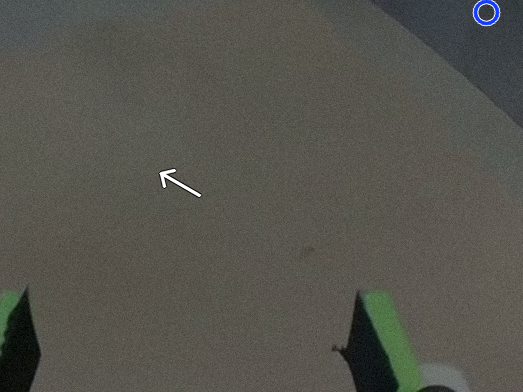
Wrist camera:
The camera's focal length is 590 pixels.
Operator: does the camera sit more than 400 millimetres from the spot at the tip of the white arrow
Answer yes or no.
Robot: yes
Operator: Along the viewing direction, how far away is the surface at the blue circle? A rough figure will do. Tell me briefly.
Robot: Roughly 2663 millimetres.
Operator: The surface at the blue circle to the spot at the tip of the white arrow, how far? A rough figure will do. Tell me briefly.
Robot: ~2512 millimetres
